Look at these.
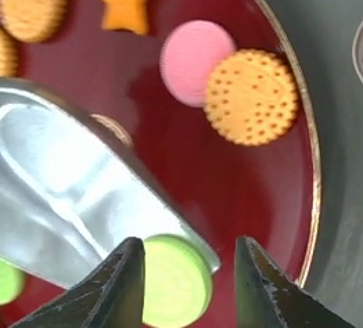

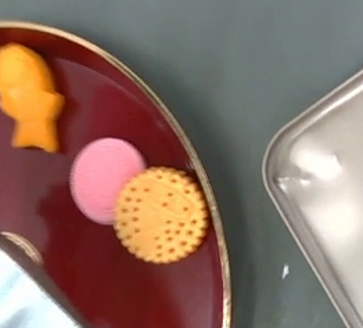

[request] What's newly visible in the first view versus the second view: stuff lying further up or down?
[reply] down
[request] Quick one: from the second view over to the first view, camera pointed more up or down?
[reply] down
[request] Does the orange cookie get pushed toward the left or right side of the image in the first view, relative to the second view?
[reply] right
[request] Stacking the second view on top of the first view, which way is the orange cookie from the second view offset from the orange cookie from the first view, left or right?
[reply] left
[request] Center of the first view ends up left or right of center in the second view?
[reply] left
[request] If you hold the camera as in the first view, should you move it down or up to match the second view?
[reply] up
